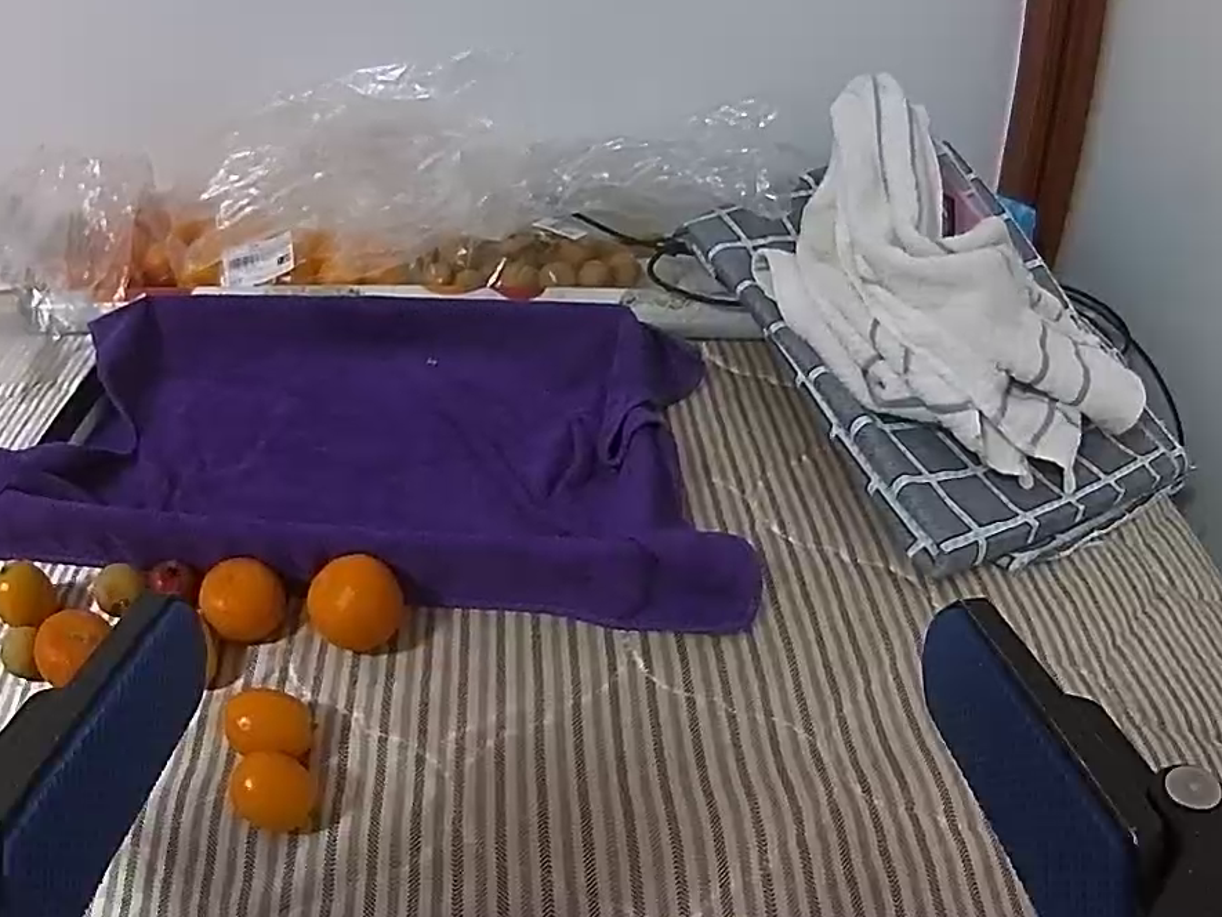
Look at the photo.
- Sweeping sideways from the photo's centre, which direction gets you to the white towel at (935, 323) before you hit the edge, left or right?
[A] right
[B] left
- [A]
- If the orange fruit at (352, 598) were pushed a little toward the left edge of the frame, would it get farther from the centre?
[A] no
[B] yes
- [B]
